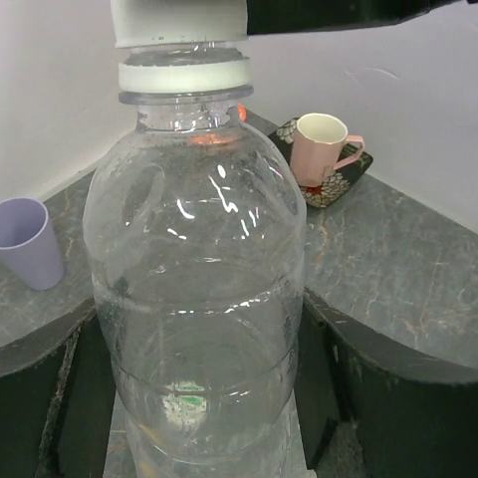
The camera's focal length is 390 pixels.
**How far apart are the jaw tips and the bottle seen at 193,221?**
about 6 centimetres

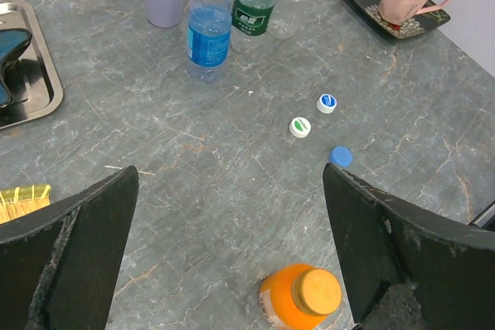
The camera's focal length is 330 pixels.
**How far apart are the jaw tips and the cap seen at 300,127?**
about 38 centimetres

